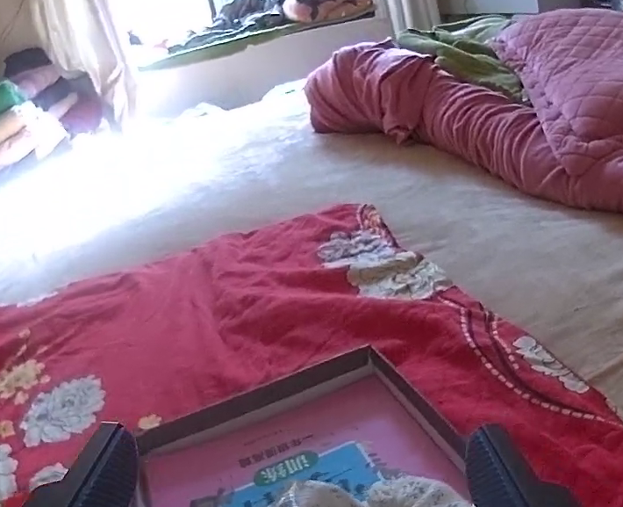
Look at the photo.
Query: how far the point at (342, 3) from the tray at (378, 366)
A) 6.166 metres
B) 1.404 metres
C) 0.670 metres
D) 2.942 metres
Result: D
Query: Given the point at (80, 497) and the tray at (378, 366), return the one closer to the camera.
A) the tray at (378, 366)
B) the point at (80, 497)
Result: B
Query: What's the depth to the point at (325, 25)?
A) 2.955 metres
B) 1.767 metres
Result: A
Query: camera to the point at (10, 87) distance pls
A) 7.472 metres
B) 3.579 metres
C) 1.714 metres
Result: C
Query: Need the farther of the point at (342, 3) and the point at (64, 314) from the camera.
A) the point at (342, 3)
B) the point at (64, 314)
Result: A
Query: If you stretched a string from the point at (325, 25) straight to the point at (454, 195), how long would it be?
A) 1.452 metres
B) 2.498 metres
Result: B
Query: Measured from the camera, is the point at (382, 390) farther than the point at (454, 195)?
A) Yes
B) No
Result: B
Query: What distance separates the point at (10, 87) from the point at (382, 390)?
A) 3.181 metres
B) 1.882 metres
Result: B
